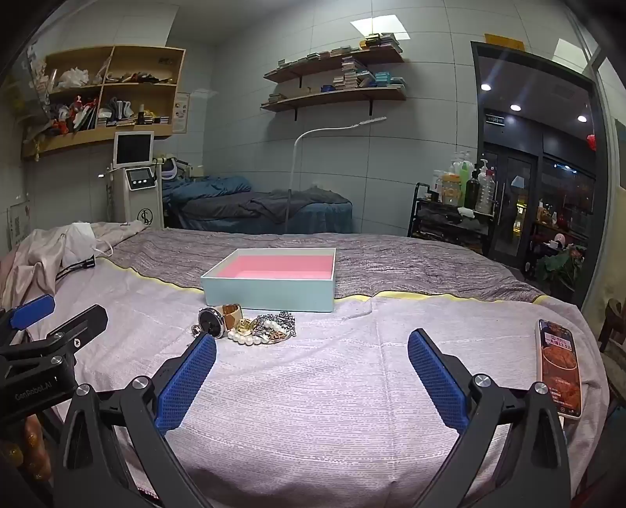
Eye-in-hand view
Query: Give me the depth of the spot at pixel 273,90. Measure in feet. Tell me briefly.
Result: Somewhere near 6.0 ft.
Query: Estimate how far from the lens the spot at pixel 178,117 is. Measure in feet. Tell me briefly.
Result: It's 7.5 ft away.
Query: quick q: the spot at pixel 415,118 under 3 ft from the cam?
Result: Nope.
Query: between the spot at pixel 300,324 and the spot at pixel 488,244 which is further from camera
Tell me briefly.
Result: Probably the spot at pixel 488,244.
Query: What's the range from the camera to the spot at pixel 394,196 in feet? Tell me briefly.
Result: Close to 4.9 ft.
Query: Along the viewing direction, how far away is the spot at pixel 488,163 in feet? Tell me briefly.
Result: Estimated at 2.6 ft.
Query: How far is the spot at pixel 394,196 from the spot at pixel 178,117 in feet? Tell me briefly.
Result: roughly 9.1 ft
